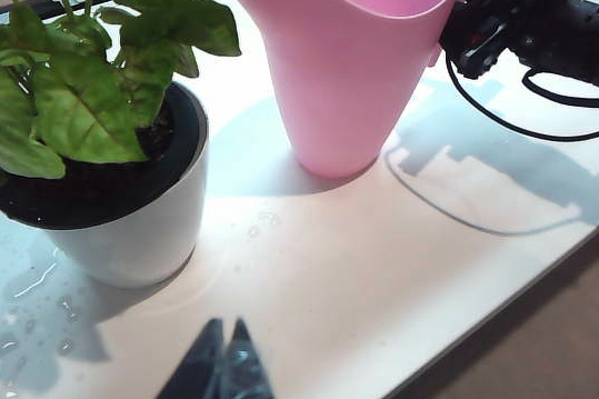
What lateral offset separates the pot seen at (128,227) from the gripper's fingertips? Tell me briefly.
7.9 centimeters left, roughly.
From this vantage point, how far off is the pot seen at (128,227)? Answer in a sentence.
Its depth is about 29.4 centimeters.
